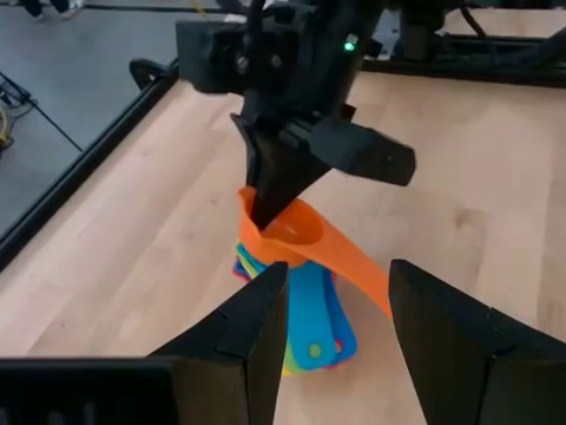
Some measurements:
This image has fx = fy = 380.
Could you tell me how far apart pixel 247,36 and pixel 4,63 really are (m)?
3.612 m.
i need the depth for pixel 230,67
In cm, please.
19.6 cm.
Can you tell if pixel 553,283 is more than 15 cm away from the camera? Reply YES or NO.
YES.
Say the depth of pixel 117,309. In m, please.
0.382 m.
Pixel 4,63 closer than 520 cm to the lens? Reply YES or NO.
YES.
